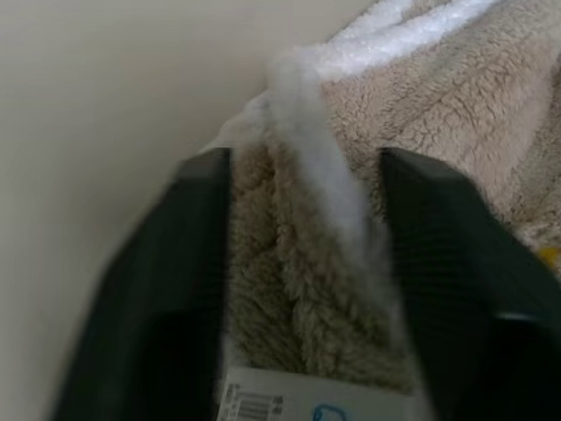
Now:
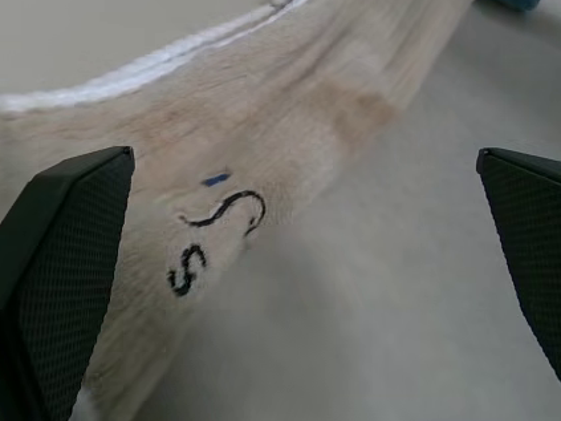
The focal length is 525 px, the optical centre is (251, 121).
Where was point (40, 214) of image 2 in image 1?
on the gripper
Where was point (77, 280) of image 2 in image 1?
on the gripper
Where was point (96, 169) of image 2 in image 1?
on the gripper
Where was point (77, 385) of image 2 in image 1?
on the gripper
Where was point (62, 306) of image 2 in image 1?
on the gripper
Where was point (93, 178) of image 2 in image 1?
on the gripper
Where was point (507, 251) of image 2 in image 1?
on the gripper
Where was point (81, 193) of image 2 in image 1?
on the gripper
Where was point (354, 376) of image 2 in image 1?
out of view
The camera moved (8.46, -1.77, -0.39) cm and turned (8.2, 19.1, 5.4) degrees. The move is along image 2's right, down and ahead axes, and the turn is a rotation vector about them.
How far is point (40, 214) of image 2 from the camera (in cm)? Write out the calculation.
Same point in image 1: it moves with the camera, so can't triangulate
Estimated depth ≈ 7.0 cm
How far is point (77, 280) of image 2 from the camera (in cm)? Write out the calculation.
Same point in image 1: it moves with the camera, so can't triangulate
Estimated depth ≈ 7.5 cm
